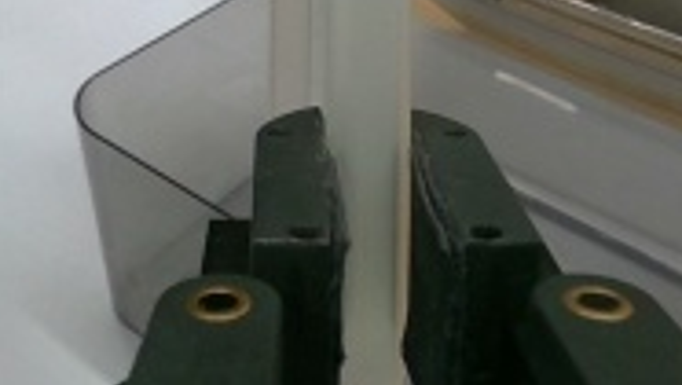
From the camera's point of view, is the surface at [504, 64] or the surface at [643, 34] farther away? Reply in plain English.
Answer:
The surface at [504, 64].
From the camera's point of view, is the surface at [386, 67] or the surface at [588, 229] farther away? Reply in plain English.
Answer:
The surface at [588, 229].
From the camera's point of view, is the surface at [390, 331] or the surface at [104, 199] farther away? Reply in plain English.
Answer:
The surface at [104, 199].
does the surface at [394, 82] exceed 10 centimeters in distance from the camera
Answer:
no
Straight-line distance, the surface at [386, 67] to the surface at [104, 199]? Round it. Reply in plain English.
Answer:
It's about 19 centimeters.
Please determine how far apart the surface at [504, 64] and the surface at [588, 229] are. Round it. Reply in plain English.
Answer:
roughly 8 centimeters
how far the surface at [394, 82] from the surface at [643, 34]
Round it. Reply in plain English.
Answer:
25 centimeters or so.
